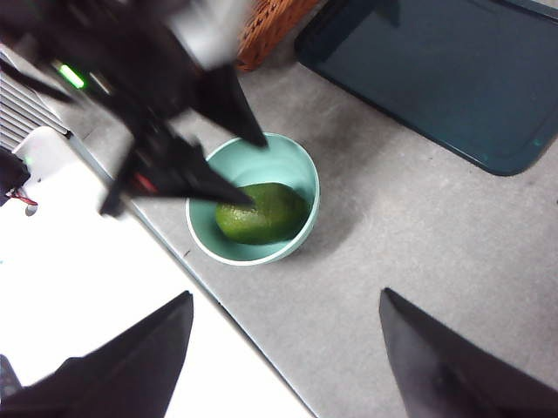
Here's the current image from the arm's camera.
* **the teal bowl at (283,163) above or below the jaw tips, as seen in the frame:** above
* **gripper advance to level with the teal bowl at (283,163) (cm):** 24.9
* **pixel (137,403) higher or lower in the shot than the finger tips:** lower
